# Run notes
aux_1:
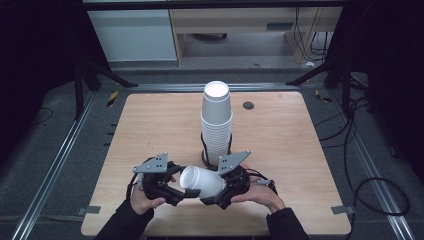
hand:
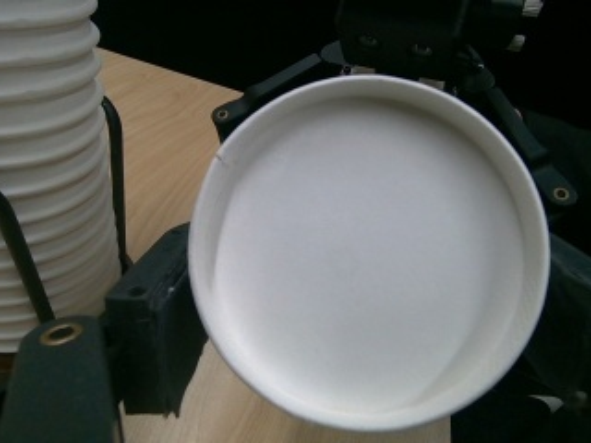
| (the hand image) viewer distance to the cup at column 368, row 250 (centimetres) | 7.5 |
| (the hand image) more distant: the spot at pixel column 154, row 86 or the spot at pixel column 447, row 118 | spot at pixel column 154, row 86 |
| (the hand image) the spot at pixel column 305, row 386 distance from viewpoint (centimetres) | 7.2 |
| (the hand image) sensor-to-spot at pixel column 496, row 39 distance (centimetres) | 13.6 |
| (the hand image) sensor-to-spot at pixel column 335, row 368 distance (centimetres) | 7.2 |
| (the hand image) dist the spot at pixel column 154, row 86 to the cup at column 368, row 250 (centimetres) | 52.3 |
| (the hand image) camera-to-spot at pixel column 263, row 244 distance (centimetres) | 7.7 |
